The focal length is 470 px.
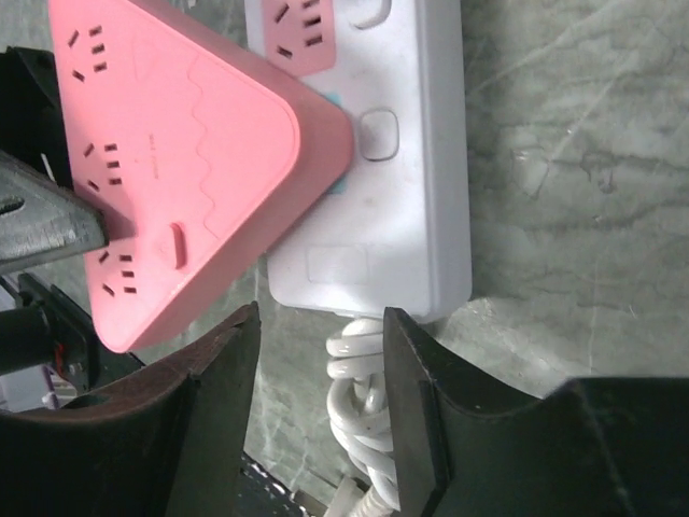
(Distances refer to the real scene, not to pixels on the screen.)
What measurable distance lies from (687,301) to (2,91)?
0.285 metres

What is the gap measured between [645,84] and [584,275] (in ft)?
0.183

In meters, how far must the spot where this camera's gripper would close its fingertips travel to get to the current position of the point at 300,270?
0.028

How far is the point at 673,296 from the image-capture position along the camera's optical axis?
12.9 centimetres

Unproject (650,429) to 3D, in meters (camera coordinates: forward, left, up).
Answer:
(0.032, -0.021, -0.012)

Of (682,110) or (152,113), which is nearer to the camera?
(682,110)

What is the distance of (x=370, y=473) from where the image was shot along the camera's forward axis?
195 mm

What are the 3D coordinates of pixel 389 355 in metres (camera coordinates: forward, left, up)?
(0.128, -0.012, -0.027)

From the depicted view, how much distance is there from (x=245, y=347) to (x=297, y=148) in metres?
0.056

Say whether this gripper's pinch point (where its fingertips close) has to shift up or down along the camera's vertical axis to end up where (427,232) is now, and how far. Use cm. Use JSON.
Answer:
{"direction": "up", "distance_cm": 2.6}

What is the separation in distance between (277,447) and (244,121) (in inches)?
7.70

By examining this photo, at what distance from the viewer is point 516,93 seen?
0.486 feet

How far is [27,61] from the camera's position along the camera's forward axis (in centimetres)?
22.0

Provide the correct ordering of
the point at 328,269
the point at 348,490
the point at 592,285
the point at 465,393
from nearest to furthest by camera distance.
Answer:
the point at 465,393 → the point at 592,285 → the point at 328,269 → the point at 348,490

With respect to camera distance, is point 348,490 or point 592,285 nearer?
point 592,285

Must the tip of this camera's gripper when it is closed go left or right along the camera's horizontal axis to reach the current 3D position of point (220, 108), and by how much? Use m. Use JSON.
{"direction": "left", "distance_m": 0.031}

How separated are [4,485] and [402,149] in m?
0.124

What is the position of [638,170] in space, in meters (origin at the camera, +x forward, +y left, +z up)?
(0.130, -0.082, 0.024)

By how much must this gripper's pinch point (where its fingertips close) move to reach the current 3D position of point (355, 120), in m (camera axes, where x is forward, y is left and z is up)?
(0.001, -0.010, 0.062)

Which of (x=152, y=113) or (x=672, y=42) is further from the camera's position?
(x=152, y=113)

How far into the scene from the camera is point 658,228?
0.129 m

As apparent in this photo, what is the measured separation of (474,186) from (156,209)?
0.111m

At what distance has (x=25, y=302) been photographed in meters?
0.512

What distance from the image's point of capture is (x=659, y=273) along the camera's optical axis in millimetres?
130

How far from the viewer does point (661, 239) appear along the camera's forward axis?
0.129 meters

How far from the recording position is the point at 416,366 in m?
0.093

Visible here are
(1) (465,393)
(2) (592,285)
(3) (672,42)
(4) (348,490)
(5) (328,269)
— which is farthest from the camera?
(4) (348,490)
